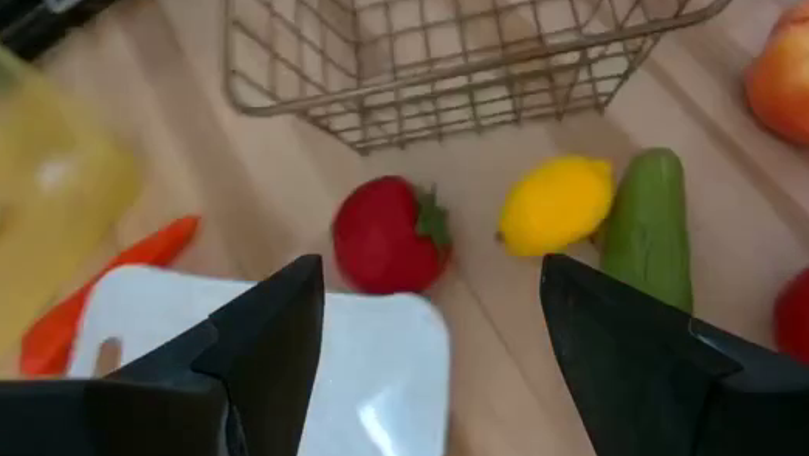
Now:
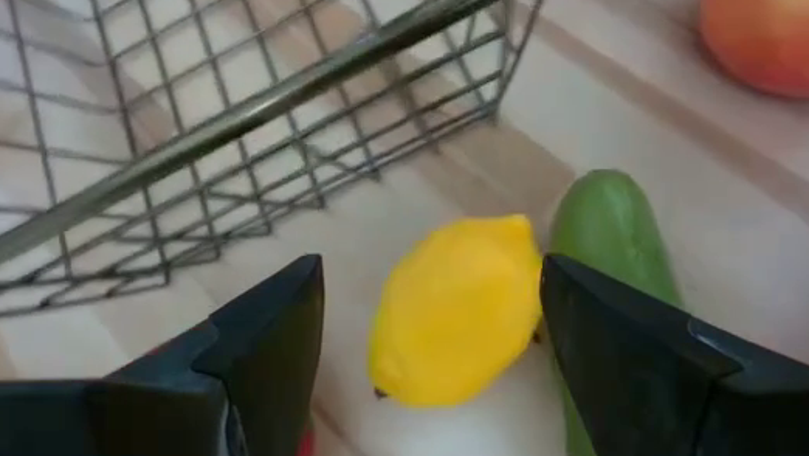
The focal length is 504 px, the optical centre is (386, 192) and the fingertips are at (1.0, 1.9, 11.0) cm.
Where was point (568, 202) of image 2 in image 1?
[636, 162]
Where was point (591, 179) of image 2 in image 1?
[653, 152]
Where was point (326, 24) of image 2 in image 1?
[507, 24]
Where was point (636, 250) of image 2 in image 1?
[669, 198]
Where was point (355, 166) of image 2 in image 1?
[504, 111]
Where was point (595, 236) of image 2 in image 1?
[647, 185]
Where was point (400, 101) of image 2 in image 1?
[543, 79]
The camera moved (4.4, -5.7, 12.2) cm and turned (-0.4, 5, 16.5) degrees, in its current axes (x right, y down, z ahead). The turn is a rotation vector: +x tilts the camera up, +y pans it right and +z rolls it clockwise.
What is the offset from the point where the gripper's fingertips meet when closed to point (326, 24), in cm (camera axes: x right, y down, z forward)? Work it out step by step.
Match in image 1: (507, 24)
Lens distortion: small
Without the rotation = (507, 24) rotated by (0.4, -5, -16.5) degrees = (410, 1)
Disparity in x = 410 - 326 = 84 px
Pixels from centre = 410 - 386 = 24 px
Depth = (focal length * move right - pixels from centre * move ahead) / disparity = (504 * 4.4 - 24 * 12.2) / 84 = (2217.6 - 292.8) / 84 = 1924.8 / 84 = 22.9 cm
Right of the camera = (x - centre x) * depth / focal length = (326 - 386) * 22.9 / 504 = -2.7 cm
Down from the camera = (y - centre y) * depth / focal length = (24 - 192) * 22.9 / 504 = -7.6 cm
Offset = (right, down, depth) - fingertips = (-2.7, -7.6, 22.9) - (1.0, 1.9, 11.0) = (-3.7, -9.5, 11.9) cm
Would the fingertips close on that exact spot? no
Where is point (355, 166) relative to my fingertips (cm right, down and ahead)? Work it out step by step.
Match in image 1: (504, 111)
Lens distortion: small
Without the rotation = (504, 111) rotated by (0.4, -5, -16.5) degrees = (431, 85)
Disparity in y = 85 - 166 = -81 px
Pixels from centre = 85 - 192 = -107 px
Depth = (focal length * move down - pixels from centre * move ahead) / disparity = (504 * (-5.7) - (-107) * 12.2) / (-81) = (-2872.8 - (-1305.4)) / (-81) = -1567.4 / (-81) = 19.4 cm
Right of the camera = (x - centre x) * depth / focal length = (355 - 386) * 19.4 / 504 = -1.2 cm
Down from the camera = (y - centre y) * depth / focal length = (166 - 192) * 19.4 / 504 = -1.0 cm
Offset = (right, down, depth) - fingertips = (-1.2, -1.0, 19.4) - (1.0, 1.9, 11.0) = (-2.2, -2.9, 8.4) cm
Would the fingertips close on that exact spot? no
